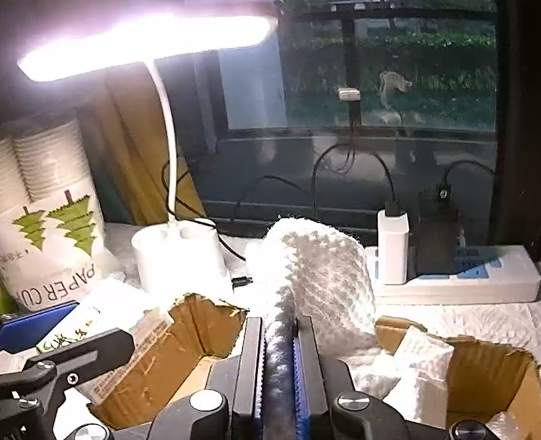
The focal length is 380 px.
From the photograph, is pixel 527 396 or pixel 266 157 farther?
pixel 266 157

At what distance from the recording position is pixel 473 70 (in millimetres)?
407

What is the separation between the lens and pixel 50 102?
1.091 feet

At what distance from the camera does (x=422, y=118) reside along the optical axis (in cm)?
46.2

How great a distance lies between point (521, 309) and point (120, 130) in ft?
1.664

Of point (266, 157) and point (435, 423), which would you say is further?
point (266, 157)

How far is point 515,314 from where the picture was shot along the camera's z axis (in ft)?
0.997

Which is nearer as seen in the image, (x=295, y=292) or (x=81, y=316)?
(x=295, y=292)

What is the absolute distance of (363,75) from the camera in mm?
463

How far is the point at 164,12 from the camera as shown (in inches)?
7.11

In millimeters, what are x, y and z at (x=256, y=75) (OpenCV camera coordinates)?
(-19, -202, 506)

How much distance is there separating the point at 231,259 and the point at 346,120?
0.791ft

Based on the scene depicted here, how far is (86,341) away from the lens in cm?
14.7

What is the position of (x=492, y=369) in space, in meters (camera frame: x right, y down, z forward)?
(0.145, 0.097, 0.202)

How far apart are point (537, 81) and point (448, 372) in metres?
0.337

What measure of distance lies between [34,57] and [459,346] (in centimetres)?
30.5

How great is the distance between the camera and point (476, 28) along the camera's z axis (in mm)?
380

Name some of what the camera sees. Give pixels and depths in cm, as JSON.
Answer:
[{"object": "box", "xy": [496, 378], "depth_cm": 20.3}, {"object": "white waffle-textured cloth", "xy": [318, 280], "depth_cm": 13.0}]
